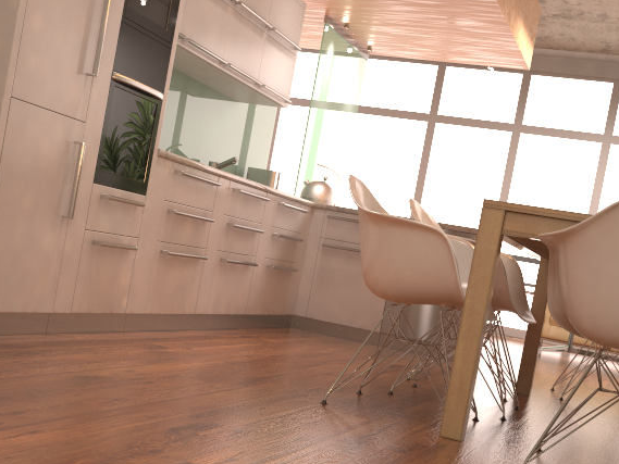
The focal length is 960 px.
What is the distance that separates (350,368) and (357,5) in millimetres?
4129

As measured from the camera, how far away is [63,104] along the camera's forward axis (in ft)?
12.6

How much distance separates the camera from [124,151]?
4.33 metres

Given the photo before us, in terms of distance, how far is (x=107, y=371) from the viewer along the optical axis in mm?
3293

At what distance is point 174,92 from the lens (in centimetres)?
611

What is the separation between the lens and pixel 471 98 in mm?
11687

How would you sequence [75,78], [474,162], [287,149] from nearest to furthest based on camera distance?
[75,78], [474,162], [287,149]

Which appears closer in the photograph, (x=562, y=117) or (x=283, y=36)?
(x=283, y=36)

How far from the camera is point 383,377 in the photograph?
4678 mm

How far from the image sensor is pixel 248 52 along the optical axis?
6.14 m

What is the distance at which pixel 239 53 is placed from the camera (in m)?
6.03

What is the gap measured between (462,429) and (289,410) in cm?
58

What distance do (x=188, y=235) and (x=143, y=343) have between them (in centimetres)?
93

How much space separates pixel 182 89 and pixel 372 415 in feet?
11.1

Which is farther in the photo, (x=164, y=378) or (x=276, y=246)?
(x=276, y=246)

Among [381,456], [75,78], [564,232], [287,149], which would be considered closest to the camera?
[381,456]

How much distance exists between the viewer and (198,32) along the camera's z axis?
5483 mm

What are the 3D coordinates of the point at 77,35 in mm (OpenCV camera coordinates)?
(-927, -785, 3864)

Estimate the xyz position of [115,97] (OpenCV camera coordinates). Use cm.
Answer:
(-84, -59, 420)

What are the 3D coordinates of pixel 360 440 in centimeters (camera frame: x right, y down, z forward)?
(15, 63, 286)

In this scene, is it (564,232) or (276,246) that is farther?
(276,246)

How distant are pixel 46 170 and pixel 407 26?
206 inches

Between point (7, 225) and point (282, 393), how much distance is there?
4.01 feet
